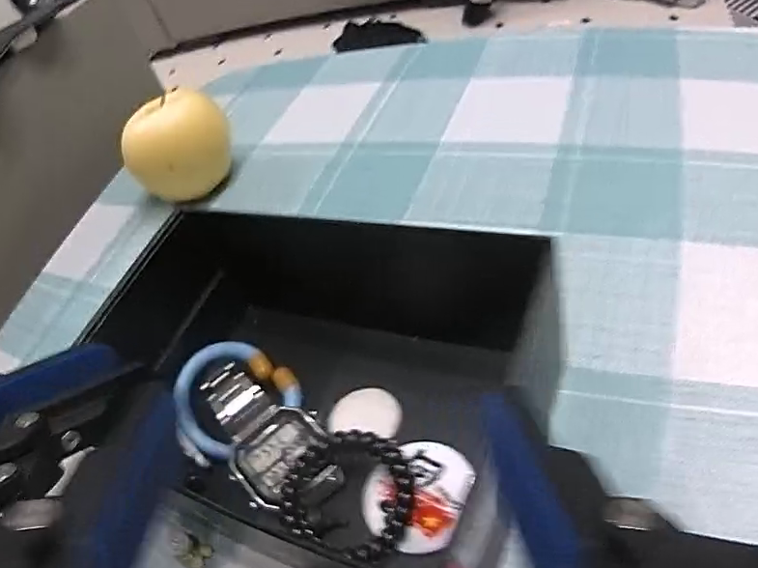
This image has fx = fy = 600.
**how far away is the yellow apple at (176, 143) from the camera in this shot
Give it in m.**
0.367

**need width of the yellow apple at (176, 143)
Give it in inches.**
2.9

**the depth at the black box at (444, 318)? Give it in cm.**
24.1

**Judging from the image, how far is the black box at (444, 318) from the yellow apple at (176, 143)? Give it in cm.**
21.5

